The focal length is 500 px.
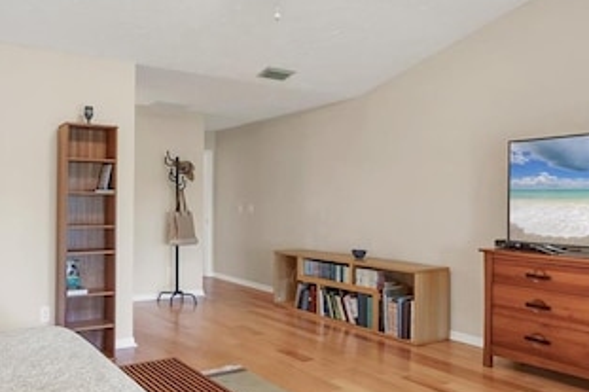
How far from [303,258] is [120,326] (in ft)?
7.11

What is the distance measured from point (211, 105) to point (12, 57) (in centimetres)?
249

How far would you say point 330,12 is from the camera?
3.64 metres

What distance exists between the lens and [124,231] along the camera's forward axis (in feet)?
11.9

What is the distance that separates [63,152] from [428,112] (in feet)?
10.3

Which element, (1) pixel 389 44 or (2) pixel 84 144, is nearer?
(2) pixel 84 144

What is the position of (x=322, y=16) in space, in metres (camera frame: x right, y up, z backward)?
(0.16, 1.27, -3.66)

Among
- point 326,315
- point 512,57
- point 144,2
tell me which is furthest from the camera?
point 326,315

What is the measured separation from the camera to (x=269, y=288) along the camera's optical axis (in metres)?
6.38

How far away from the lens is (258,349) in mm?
3905

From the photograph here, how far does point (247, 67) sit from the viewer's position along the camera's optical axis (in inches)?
163

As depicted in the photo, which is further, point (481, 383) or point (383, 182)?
point (383, 182)

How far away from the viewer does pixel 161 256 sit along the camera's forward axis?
19.2ft

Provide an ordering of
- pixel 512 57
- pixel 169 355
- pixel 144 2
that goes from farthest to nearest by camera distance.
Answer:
pixel 512 57
pixel 169 355
pixel 144 2

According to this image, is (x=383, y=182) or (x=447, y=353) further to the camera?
(x=383, y=182)

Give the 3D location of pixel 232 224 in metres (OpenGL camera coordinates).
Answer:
(-0.94, -0.41, -7.05)

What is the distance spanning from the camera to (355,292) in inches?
188

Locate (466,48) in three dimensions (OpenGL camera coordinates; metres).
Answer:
(1.32, 1.20, -4.49)

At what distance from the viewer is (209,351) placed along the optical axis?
376 cm

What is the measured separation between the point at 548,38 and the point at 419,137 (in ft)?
3.83

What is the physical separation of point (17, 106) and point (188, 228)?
2716 mm

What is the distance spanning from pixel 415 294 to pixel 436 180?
102 cm

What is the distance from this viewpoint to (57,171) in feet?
10.8
